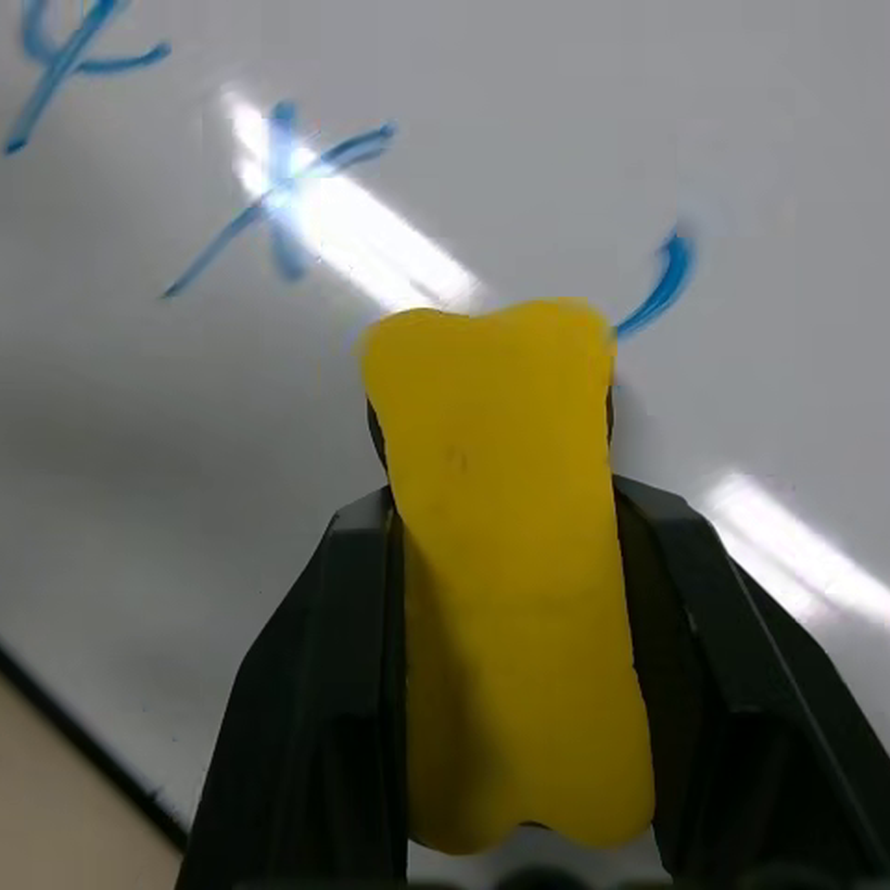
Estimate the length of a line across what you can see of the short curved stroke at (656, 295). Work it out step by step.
Real span ≈ 1.9 cm
Edges: (635, 333), (688, 239)
Apparent span = sqrt((688 - 635)^2 + (333 - 239)^2) = 108 px
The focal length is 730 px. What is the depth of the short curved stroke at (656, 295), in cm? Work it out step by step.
Depth = focal length * real span / apparent span = 730 * 1.9 / 108 = 12.8 cm
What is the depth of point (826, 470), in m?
0.117
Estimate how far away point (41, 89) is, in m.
0.139
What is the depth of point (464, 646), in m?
0.081
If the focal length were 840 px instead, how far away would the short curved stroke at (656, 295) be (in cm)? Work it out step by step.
Depth = focal length * real span / apparent span = 840 * 1.9 / 108 = 14.8 cm
